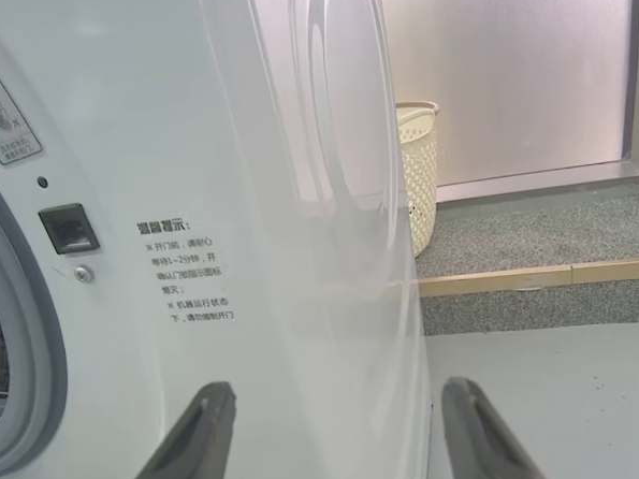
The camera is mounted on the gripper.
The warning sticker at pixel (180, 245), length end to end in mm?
approx. 48 millimetres
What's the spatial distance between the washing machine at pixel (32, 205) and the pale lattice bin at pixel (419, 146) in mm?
approx. 742 millimetres
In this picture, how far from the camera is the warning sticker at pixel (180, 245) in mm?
approx. 218 millimetres
